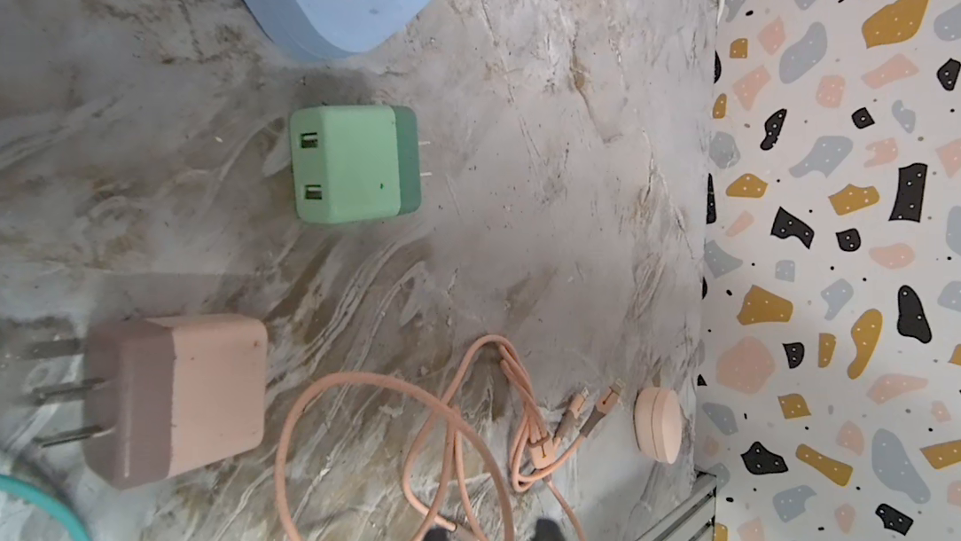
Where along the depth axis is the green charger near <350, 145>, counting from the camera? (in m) Close to 0.218 m.
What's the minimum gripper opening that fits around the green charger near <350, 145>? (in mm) Approximately 48 mm.
